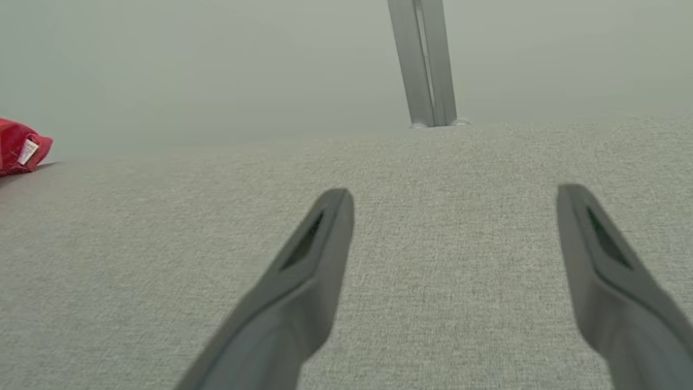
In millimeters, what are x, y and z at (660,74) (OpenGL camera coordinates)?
(444, 170, -651)

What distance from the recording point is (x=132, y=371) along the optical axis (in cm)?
29.4

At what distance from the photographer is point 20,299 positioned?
1.241 feet

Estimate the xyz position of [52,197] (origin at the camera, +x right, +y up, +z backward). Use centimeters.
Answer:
(-27.0, -0.1, -52.0)

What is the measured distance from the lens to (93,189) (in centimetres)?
51.4

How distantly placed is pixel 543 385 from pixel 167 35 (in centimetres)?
79.7

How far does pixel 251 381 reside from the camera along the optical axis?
7.2 centimetres

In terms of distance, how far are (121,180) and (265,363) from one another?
49.4 cm

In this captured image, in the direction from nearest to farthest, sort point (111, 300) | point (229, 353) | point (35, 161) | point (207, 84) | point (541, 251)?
point (229, 353)
point (541, 251)
point (111, 300)
point (35, 161)
point (207, 84)

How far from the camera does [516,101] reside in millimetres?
737

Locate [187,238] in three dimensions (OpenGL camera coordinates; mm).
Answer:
(-111, -30, -388)

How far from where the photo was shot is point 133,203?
18.26 inches

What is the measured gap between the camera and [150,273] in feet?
1.192

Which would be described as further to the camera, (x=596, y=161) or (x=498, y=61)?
(x=498, y=61)

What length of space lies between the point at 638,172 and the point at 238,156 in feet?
1.169

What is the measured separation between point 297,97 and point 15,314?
1.783ft

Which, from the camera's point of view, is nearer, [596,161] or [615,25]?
[596,161]

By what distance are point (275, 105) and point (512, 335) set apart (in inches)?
26.67

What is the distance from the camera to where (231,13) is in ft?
2.593

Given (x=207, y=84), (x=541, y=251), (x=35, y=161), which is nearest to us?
(x=541, y=251)

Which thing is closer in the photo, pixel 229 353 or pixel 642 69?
pixel 229 353

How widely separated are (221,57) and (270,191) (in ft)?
1.595

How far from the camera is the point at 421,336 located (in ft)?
0.854
